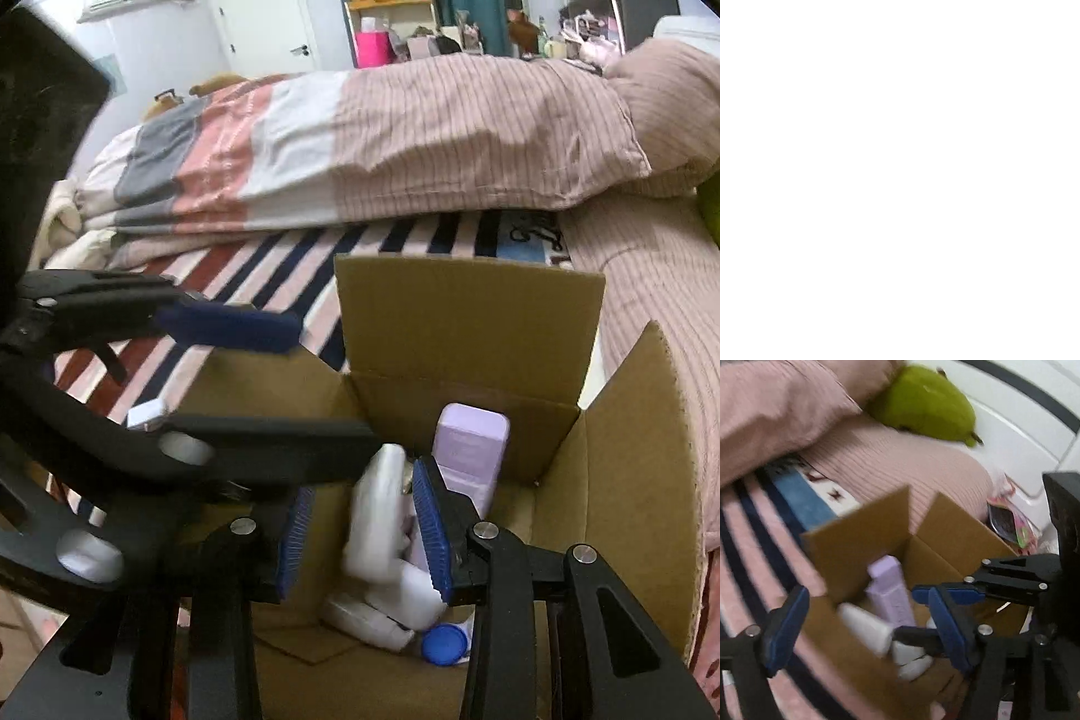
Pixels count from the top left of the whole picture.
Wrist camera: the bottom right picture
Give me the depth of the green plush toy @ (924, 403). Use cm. 48
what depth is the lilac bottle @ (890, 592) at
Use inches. 10
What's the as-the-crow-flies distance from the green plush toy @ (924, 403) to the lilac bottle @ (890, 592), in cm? 49
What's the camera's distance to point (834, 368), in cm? 34
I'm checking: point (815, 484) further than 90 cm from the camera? No.
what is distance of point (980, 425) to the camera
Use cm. 57
